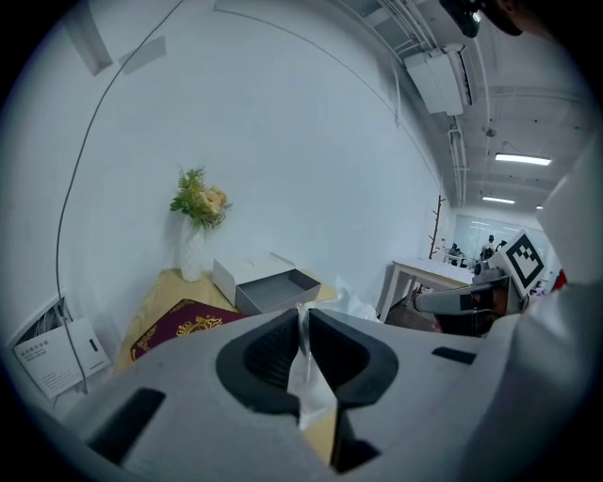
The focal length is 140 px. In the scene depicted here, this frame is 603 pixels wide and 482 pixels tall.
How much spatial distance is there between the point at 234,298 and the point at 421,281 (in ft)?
7.673

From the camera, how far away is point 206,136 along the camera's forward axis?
36.6cm

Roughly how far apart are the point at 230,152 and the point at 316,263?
1.993 feet

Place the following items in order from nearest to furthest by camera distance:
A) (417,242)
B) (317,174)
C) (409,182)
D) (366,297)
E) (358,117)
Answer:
(317,174) → (358,117) → (366,297) → (409,182) → (417,242)

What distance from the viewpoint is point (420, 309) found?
14.5 cm

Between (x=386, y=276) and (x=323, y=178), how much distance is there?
1.093 m

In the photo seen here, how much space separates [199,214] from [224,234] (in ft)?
0.494

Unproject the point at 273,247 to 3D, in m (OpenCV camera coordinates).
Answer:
(-0.117, 0.026, 0.580)

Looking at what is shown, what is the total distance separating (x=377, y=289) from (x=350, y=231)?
0.717 m

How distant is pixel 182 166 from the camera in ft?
1.147

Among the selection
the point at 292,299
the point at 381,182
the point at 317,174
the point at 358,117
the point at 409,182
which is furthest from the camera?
the point at 409,182

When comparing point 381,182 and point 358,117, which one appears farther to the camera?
point 381,182

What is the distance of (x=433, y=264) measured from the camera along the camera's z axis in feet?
4.020

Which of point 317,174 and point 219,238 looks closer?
point 219,238

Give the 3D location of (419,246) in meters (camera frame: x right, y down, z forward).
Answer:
(1.607, 0.072, 1.622)

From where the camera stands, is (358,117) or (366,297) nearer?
(358,117)

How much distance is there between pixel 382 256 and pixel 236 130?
1.246m

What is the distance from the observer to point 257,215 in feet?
1.713

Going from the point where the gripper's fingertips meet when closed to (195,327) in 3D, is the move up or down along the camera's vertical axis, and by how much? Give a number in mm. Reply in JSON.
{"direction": "down", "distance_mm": 91}

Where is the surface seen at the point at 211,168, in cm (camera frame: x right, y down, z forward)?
(-30.5, -24.7, 40.2)

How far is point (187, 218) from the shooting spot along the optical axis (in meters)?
0.325

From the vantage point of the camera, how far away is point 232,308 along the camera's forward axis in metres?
0.316

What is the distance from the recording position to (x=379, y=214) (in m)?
0.940

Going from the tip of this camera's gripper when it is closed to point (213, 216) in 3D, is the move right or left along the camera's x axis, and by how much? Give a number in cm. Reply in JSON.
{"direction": "left", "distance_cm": 27.0}

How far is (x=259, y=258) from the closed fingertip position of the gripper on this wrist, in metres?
0.428

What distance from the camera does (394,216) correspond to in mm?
1069

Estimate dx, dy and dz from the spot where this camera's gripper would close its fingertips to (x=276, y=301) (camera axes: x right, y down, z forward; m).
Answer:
(-0.081, 0.121, 0.275)
